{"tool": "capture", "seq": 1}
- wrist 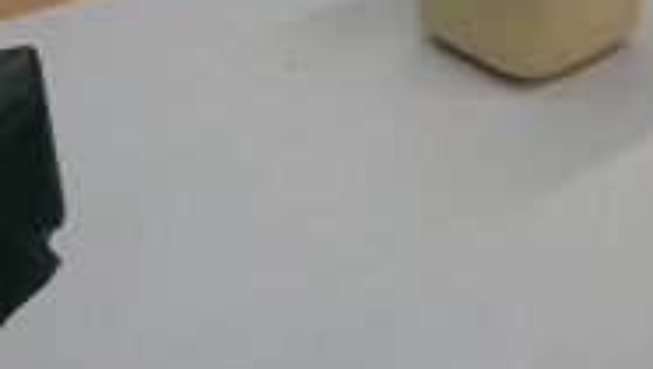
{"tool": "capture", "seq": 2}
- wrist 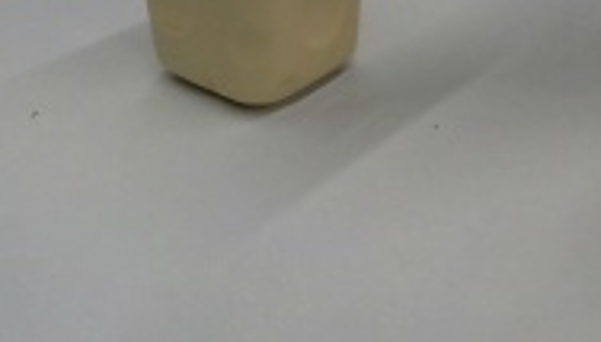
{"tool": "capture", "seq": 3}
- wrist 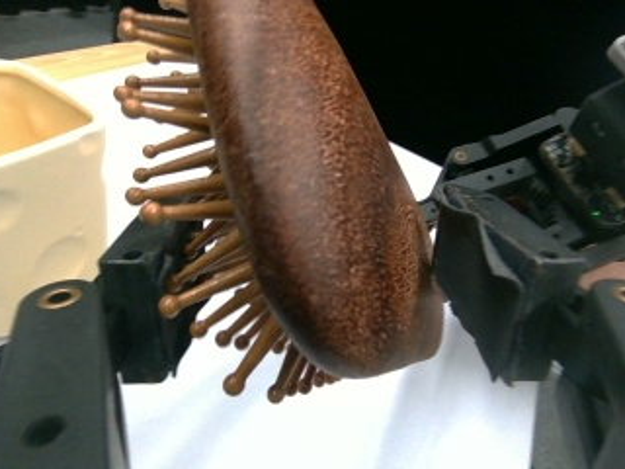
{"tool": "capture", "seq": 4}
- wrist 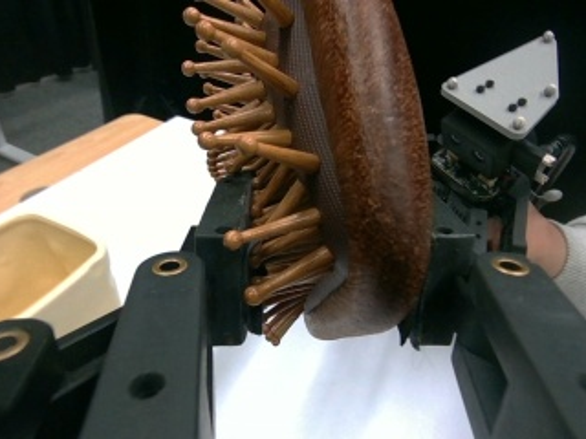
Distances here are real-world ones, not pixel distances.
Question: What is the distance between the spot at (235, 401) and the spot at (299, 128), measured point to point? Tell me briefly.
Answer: About 256 mm.

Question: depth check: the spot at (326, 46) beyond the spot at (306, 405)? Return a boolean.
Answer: false

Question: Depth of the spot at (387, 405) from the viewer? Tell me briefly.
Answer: Looks like 300 mm.

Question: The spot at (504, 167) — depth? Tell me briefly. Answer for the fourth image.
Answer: Close to 246 mm.

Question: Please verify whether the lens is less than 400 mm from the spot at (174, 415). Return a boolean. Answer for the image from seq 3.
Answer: true

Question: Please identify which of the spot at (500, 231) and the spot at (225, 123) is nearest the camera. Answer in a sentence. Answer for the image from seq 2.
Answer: That would be the spot at (500, 231).

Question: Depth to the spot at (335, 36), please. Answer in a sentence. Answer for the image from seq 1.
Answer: It's about 371 mm away.

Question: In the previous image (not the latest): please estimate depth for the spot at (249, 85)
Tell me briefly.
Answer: About 76 mm.

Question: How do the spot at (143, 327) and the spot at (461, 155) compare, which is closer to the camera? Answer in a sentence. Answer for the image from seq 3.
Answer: The spot at (143, 327) is nearer.

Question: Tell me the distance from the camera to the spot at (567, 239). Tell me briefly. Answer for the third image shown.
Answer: 181 mm.

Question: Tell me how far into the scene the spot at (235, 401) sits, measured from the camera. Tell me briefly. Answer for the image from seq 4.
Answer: 289 mm, roughly.

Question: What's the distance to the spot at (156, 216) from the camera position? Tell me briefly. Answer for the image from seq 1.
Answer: 272 mm or so.

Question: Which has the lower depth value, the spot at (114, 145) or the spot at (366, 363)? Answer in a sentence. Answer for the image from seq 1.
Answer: Pretty sure it's the spot at (366, 363).

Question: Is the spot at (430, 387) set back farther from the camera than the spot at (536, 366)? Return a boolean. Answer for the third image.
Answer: true

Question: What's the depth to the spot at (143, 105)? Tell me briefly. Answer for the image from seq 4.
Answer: Maybe 1507 mm.

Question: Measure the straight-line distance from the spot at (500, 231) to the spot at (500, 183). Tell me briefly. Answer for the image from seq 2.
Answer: Straight line: 30 mm.

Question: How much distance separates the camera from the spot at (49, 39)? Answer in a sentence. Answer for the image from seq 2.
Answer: It's 391 mm away.

